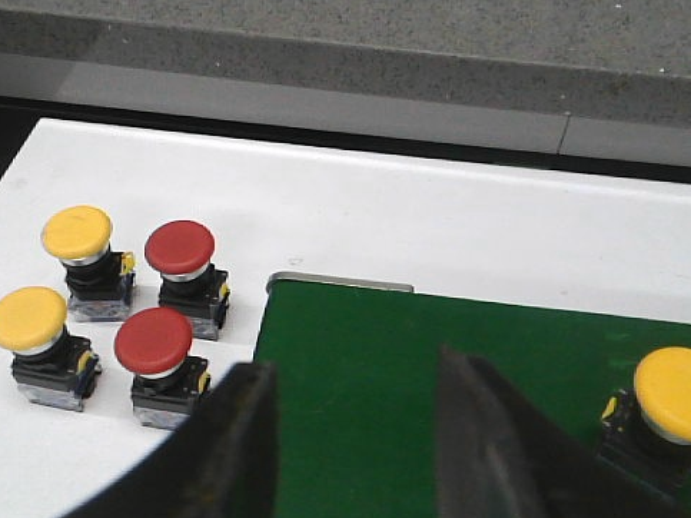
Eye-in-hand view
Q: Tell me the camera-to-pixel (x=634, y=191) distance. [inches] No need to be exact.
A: 20 inches.
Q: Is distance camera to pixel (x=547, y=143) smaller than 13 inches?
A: Nope.
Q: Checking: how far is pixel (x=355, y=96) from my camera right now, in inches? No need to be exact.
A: 20 inches.
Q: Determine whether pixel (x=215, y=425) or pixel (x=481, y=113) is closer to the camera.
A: Pixel (x=215, y=425).
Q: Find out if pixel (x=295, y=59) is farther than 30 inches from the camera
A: Nope.
